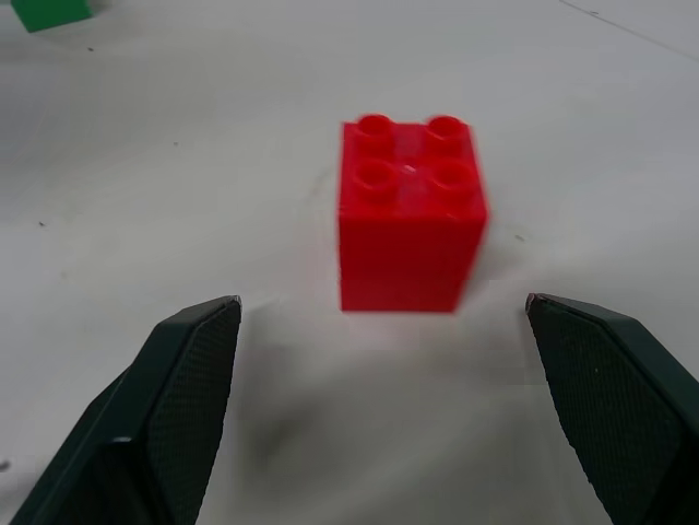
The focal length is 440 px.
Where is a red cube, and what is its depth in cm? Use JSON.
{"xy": [411, 208], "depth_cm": 8.2}
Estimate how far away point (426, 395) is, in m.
0.091
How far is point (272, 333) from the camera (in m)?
0.100
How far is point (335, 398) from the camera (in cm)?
9.1
